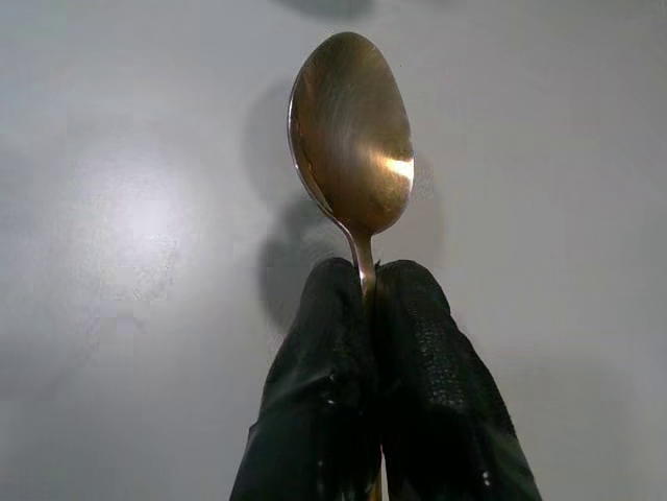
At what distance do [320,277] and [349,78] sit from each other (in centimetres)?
5.8

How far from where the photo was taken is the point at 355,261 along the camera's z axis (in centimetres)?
11.0

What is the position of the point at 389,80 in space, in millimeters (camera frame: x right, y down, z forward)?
(16, -49, 124)

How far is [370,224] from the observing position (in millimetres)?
113

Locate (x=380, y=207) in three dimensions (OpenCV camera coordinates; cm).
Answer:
(1.3, -1.1, 11.6)

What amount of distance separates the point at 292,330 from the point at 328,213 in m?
0.040

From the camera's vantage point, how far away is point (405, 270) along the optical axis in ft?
0.321

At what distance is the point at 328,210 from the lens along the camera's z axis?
106mm

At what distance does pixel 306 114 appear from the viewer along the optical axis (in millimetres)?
105

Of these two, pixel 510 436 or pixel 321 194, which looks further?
pixel 321 194

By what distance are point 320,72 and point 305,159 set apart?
25 millimetres

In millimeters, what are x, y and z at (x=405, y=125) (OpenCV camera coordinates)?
(21, -36, 126)

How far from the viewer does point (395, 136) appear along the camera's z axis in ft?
0.404

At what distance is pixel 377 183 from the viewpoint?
0.116 m

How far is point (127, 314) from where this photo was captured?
129 mm

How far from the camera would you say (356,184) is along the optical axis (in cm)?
11.2

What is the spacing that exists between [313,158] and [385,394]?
60mm

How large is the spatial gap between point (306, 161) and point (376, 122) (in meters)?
0.028

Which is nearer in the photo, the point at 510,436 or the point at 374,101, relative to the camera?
the point at 510,436

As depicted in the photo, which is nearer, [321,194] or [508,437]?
[508,437]
